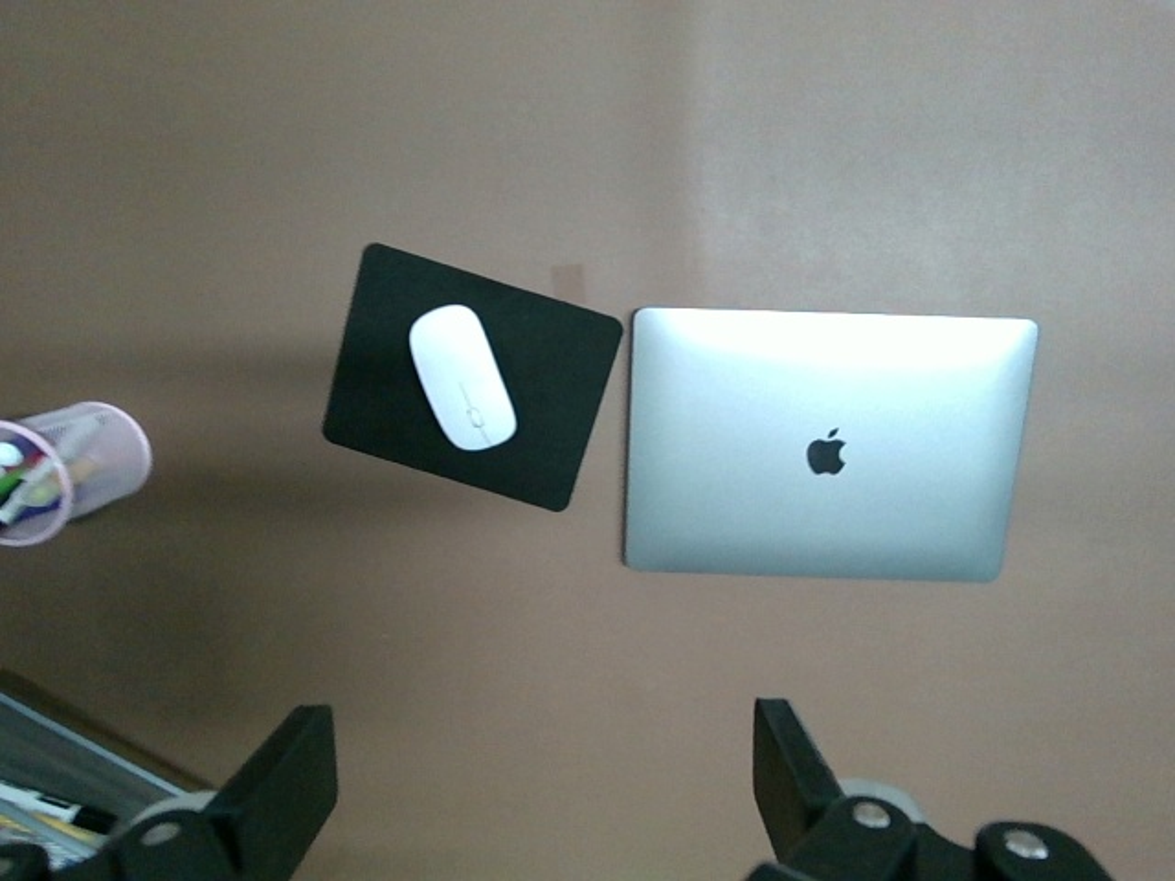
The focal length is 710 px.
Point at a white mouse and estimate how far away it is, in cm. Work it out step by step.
Location: (454, 362)
Edge pixels: (434, 309), (487, 448)
Size in the image = √((487 − 434)² + (448 − 309)²) = 149 px
Real size ≈ 11.2 cm
Distance = focal length × real size ÷ size in the image = 710 × 11.2 ÷ 149 = 53.4 cm
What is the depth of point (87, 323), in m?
0.558
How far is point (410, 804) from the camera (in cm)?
64.5
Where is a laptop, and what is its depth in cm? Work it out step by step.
Location: (814, 445)
Edge pixels: (631, 438), (1020, 451)
Size in the image = √((1020 − 631)² + (451 − 438)²) = 389 px
Real size ≈ 30.2 cm
Distance = focal length × real size ÷ size in the image = 710 × 30.2 ÷ 389 = 55.1 cm
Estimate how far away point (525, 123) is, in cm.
51.5
